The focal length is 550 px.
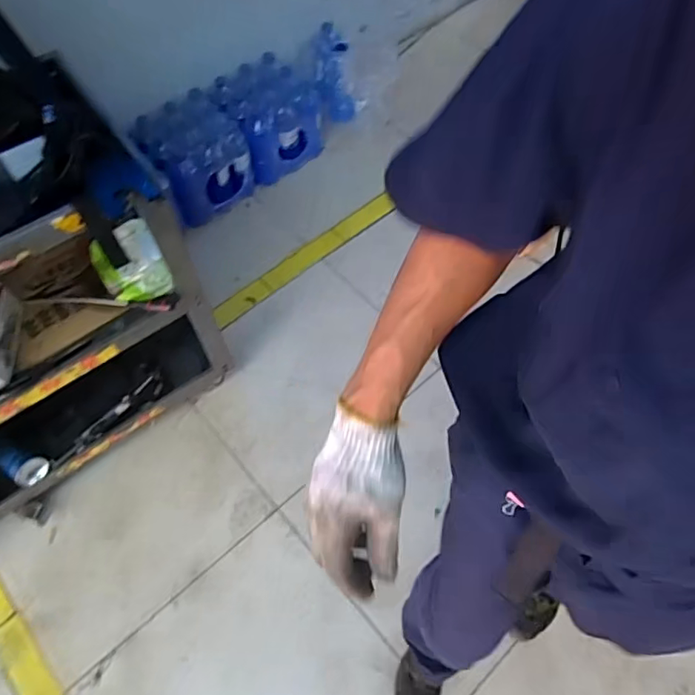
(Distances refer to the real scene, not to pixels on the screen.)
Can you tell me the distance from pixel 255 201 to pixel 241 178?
98mm

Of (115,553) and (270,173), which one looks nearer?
(115,553)

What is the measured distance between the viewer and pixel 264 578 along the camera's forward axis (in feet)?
4.258

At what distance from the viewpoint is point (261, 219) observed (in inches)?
74.69

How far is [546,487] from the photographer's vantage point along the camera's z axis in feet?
1.366

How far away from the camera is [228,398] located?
1530 millimetres

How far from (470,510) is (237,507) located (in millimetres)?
940

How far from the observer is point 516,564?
57.8cm

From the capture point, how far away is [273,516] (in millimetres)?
1382

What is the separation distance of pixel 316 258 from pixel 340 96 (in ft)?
2.100

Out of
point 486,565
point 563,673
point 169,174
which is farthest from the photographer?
point 169,174

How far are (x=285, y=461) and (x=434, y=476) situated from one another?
394mm

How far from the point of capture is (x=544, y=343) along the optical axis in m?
0.329

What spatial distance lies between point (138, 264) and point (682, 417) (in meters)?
1.083

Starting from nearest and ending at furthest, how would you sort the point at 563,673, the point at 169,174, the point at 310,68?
the point at 563,673, the point at 169,174, the point at 310,68

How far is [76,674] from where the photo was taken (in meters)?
1.211

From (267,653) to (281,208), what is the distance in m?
1.389

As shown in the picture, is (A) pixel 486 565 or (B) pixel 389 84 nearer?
(A) pixel 486 565

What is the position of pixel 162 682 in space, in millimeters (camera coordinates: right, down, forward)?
(-404, 731, 1200)

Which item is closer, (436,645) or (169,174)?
(436,645)

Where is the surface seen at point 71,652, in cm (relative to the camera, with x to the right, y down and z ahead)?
(-61.7, 68.2, 122.8)

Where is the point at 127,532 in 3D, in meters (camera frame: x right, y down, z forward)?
(-0.554, 0.464, 1.380)

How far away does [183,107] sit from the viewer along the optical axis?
174.2cm
